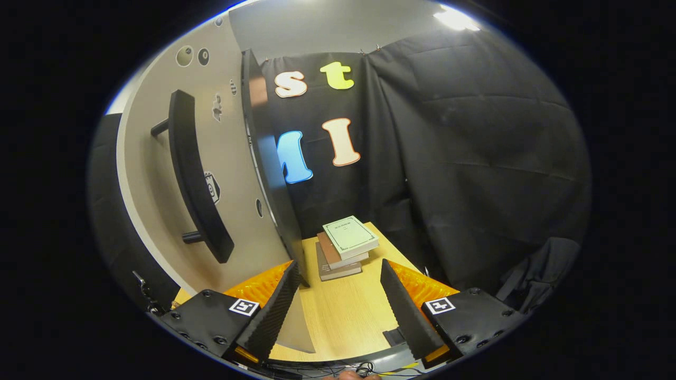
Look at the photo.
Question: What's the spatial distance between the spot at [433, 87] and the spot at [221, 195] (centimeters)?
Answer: roughly 88.5 centimeters

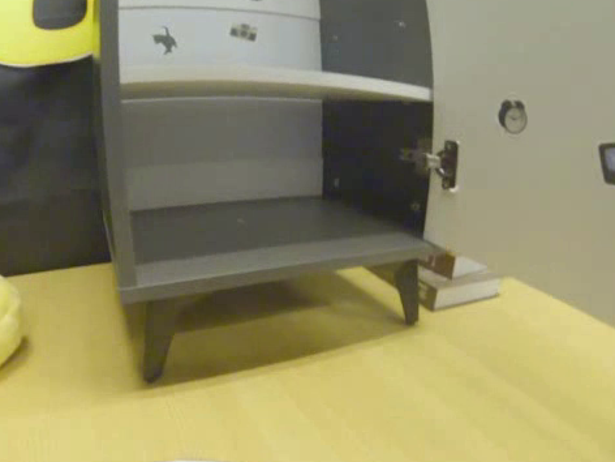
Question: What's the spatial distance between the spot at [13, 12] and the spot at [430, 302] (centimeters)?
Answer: roughly 90.3 centimeters

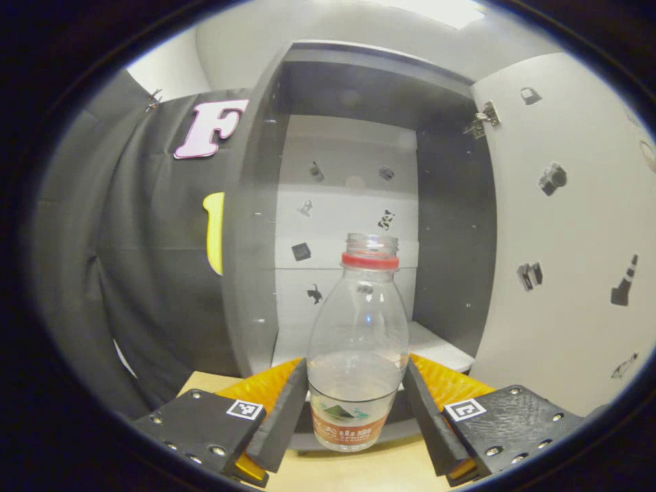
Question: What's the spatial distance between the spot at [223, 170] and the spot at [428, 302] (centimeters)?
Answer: roughly 78.2 centimeters

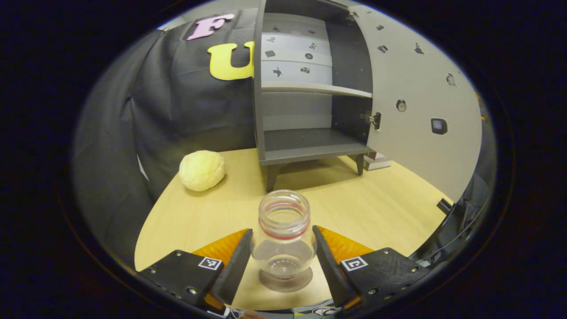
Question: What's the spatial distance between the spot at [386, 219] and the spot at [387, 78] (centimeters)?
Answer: roughly 46.5 centimeters

